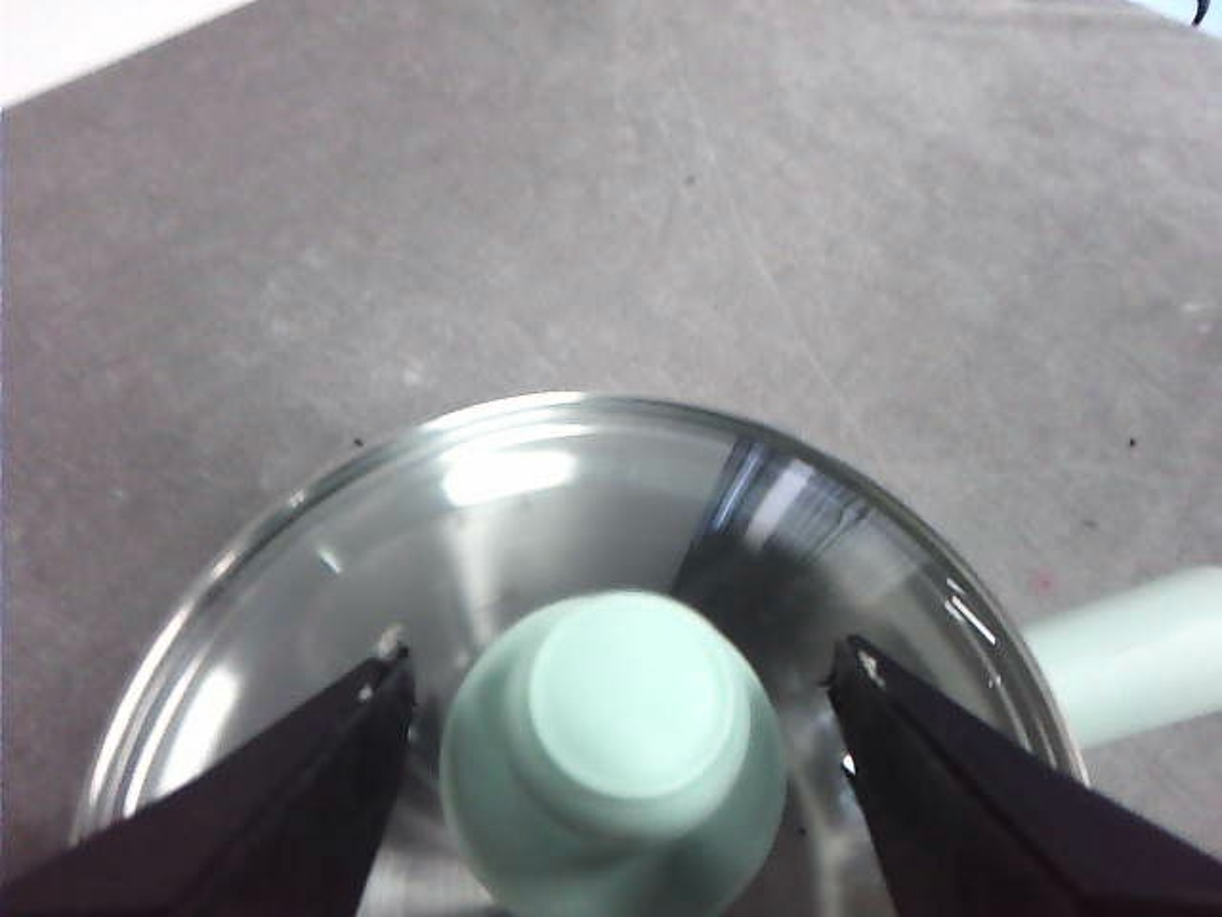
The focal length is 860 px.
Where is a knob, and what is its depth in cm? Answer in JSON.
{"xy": [623, 744], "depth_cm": 10.4}
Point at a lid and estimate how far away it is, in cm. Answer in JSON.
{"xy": [554, 497], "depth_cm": 17.8}
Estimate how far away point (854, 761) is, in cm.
11.3
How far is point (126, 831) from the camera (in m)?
0.077
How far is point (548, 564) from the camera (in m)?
0.174
